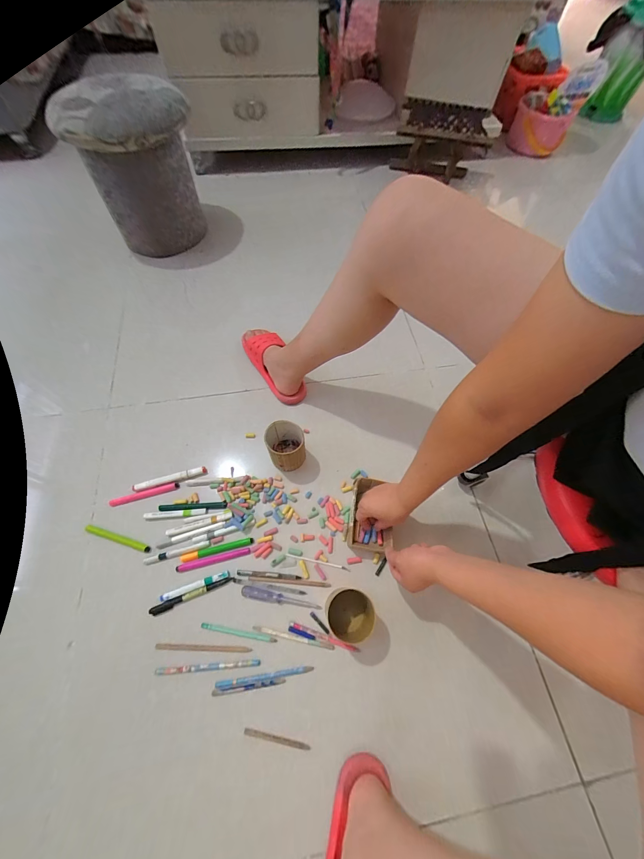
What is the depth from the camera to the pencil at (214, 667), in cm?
52.8
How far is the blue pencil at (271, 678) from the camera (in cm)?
52.6
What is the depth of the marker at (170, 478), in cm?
67.0
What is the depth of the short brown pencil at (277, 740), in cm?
49.2
